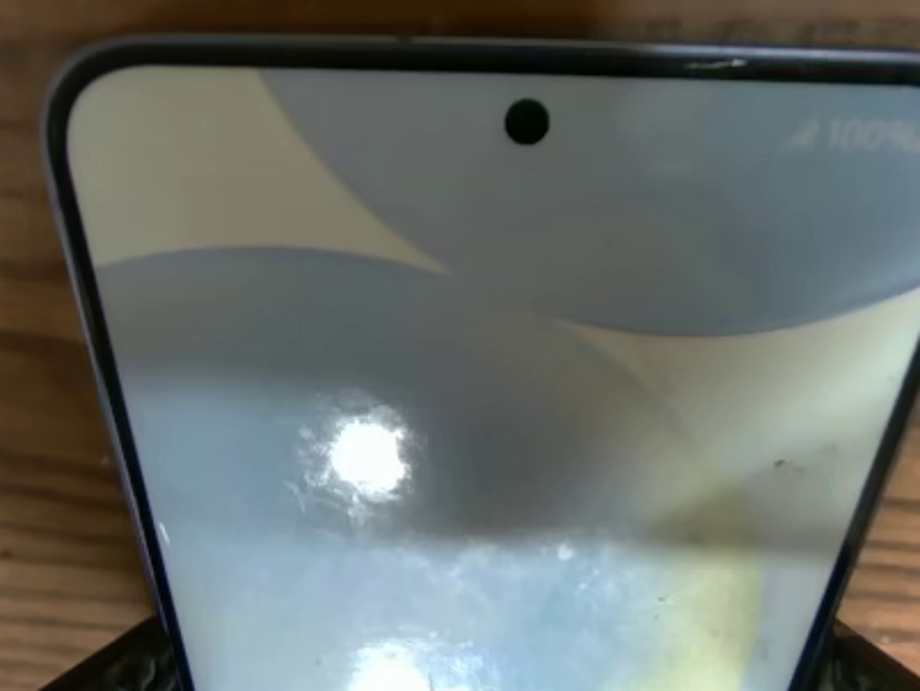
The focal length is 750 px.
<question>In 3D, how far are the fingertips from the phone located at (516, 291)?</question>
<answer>I'd put it at 0.053 meters.</answer>
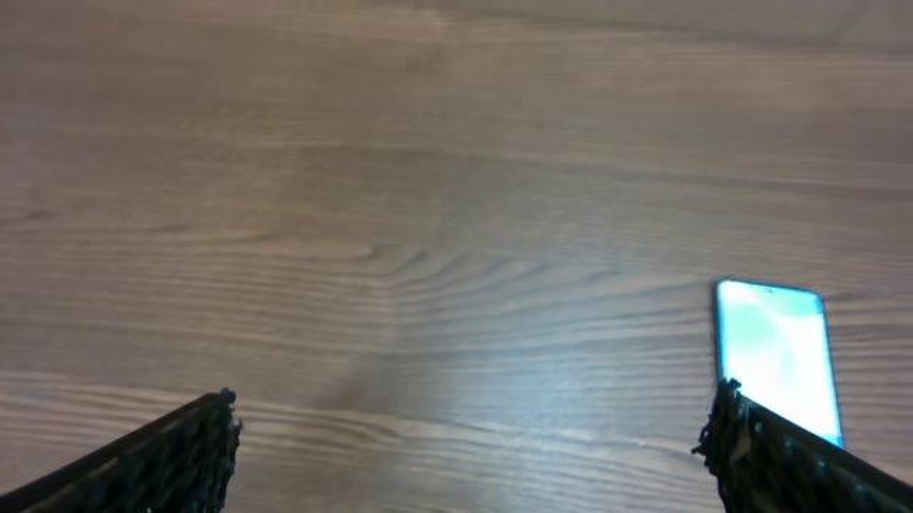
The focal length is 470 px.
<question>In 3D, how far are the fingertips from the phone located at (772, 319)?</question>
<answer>I'd put it at 0.328 meters.</answer>
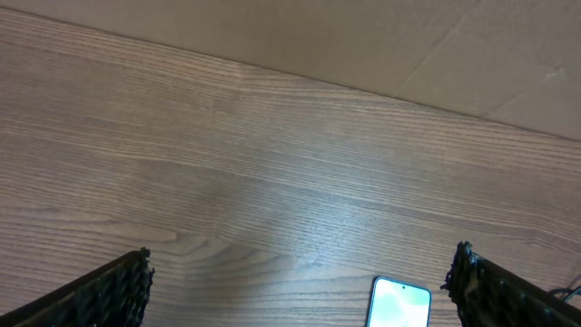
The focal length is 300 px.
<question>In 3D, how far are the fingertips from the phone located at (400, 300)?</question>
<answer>I'd put it at 0.339 meters.</answer>
